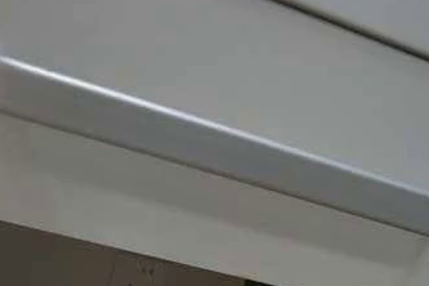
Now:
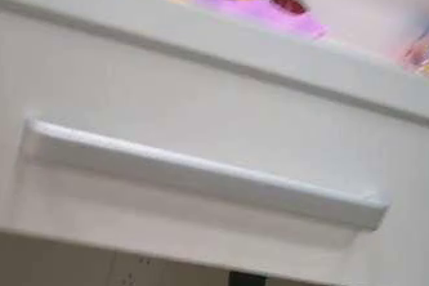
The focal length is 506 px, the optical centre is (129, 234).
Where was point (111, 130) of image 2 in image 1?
[104, 78]
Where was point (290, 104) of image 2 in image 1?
[351, 61]
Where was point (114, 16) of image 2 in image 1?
out of view
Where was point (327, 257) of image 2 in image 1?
[384, 274]
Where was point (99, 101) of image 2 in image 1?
[90, 34]
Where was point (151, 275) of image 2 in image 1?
out of view
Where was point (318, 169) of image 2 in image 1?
[382, 154]
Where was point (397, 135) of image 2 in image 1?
out of view
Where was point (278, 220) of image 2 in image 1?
[324, 221]
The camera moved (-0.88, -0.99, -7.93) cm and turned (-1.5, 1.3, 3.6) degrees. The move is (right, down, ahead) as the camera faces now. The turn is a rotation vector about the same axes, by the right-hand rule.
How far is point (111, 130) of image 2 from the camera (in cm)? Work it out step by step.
Match in image 1: (104, 78)
Lens distortion: small
With the camera's turn undone = (104, 78) rotated by (1.5, -1.3, -3.6) degrees = (82, 65)
Disparity in y = 65 - 130 = -65 px
Pixels from centre = 65 - 234 = -169 px
Depth = (focal length * move down - pixels from centre * move ahead) / disparity = (506 * (-0.99) - (-169) * (-7.93)) / (-65) = (-500.94 - 1340.17) / (-65) = -1841.11 / (-65) = 28.3 cm
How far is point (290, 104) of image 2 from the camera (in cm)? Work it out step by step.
Match in image 1: (351, 61)
Lens distortion: small
With the camera's turn undone = (351, 61) rotated by (1.5, -1.3, -3.6) degrees = (328, 34)
Disparity in y = 34 - 104 = -70 px
Pixels from centre = 34 - 234 = -200 px
Depth = (focal length * move down - pixels from centre * move ahead) / disparity = (506 * (-0.99) - (-200) * (-7.93)) / (-70) = (-500.94 - 1586) / (-70) = -2086.94 / (-70) = 29.8 cm
